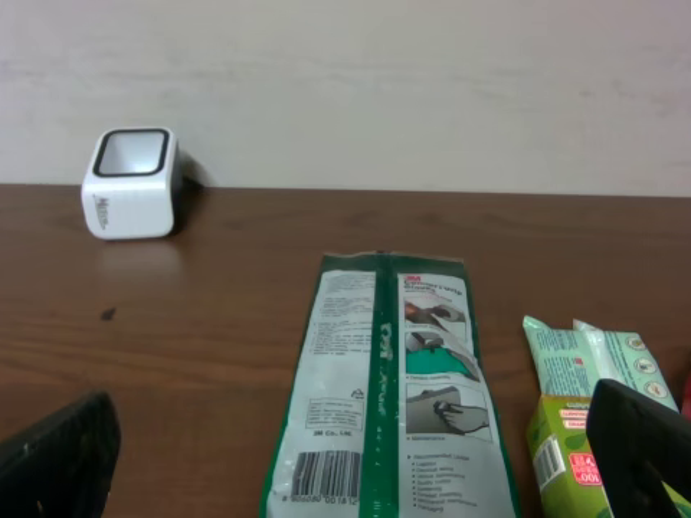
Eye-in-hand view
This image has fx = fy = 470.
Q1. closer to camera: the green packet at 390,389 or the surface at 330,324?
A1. the green packet at 390,389

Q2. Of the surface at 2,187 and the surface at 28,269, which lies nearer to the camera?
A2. the surface at 28,269

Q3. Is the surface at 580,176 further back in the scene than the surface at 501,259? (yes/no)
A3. yes

